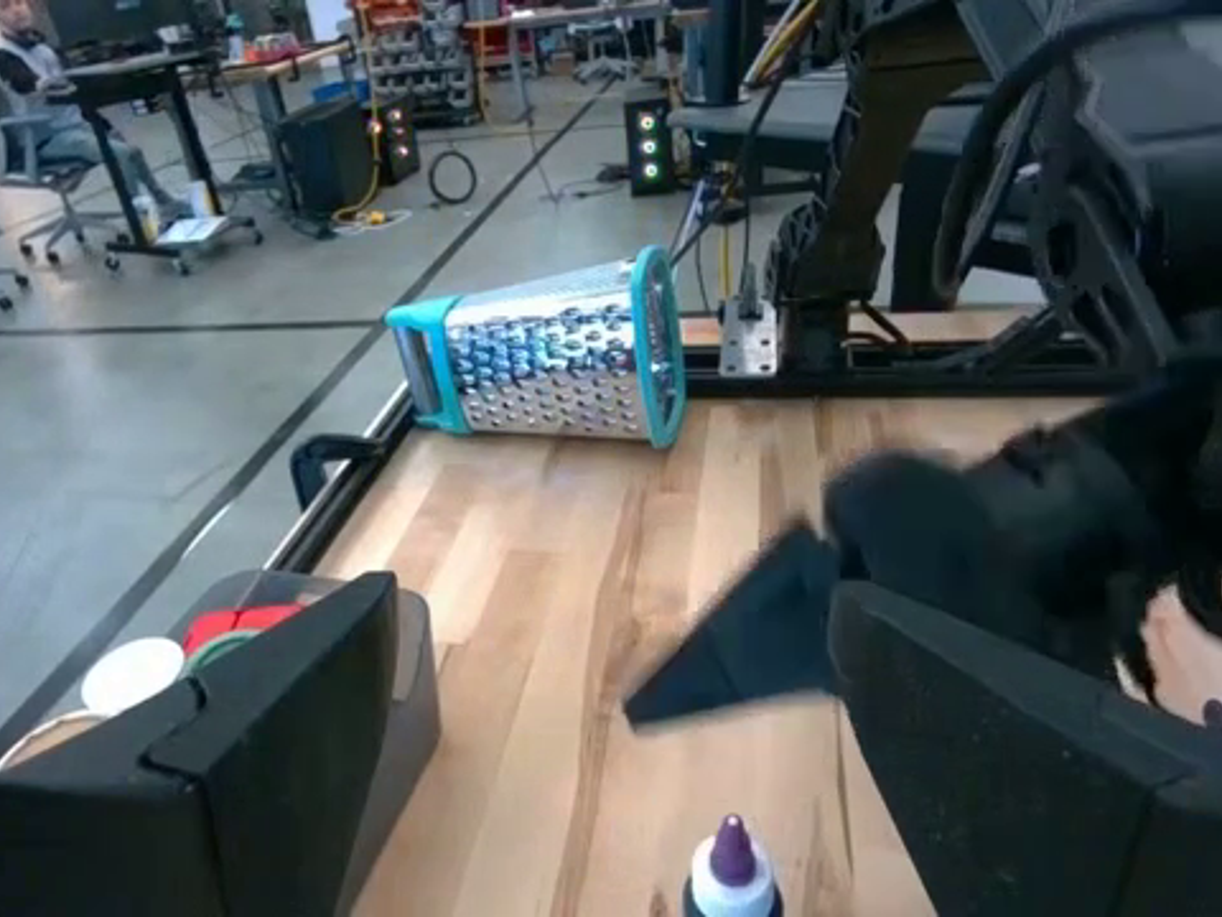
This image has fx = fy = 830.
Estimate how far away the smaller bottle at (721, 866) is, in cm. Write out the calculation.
Real size: about 2.6 cm
Edges: (691, 866), (770, 866)
Size in the image = 770 - 691 = 79 px
Distance from the camera = focal length * real size / size in the image = 830 * 2.6 / 79 = 27.3 cm
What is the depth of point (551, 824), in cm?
41.0
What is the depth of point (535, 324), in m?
0.646
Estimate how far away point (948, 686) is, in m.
0.081
